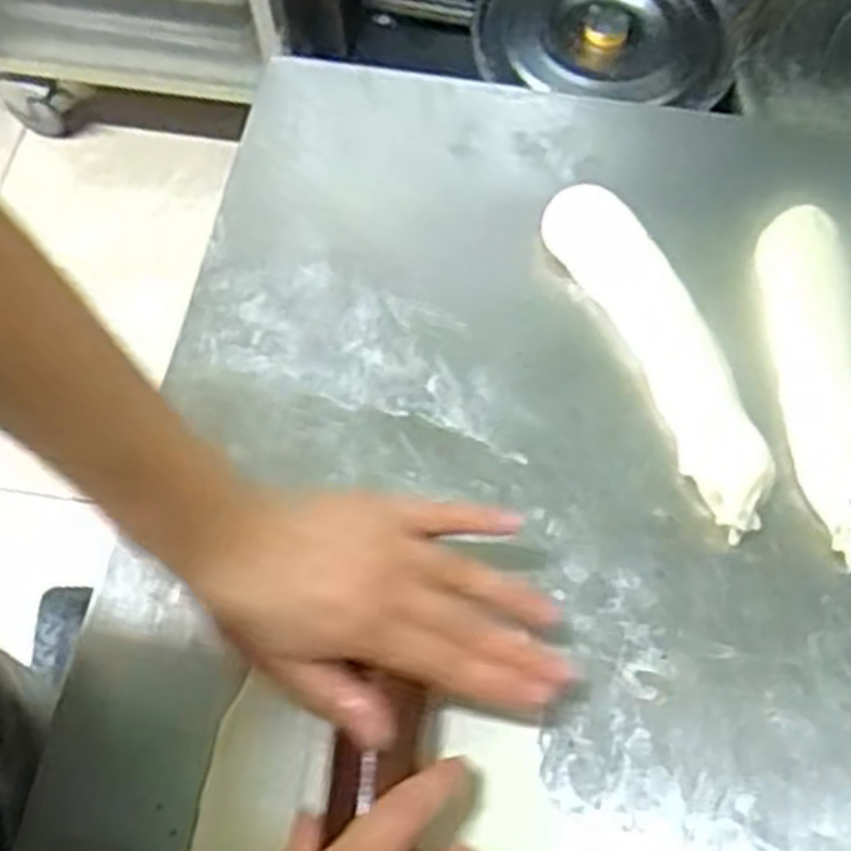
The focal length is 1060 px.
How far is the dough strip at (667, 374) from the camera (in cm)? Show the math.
Edges: (560, 190), (760, 525)
Physical size ≈ 20.2 cm
Size in the image = √((760 - 560)² + (525 - 190)²) = 390 px
Distance = focal length · physical size / size in the image = 1060 · 20.2 / 390 = 54.9 cm
